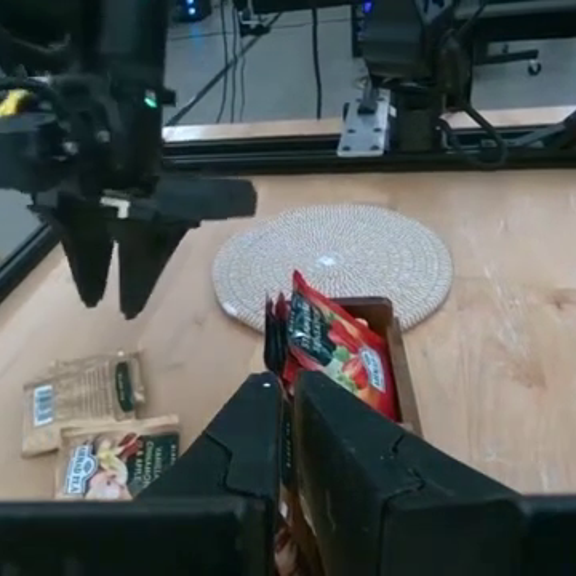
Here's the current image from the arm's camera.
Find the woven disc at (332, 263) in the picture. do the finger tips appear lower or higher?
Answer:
lower
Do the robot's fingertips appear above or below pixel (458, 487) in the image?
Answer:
above
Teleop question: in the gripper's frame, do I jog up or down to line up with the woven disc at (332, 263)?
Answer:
down
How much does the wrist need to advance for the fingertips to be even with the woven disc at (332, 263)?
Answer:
about 12.9 in
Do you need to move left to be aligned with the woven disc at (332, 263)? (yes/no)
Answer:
no
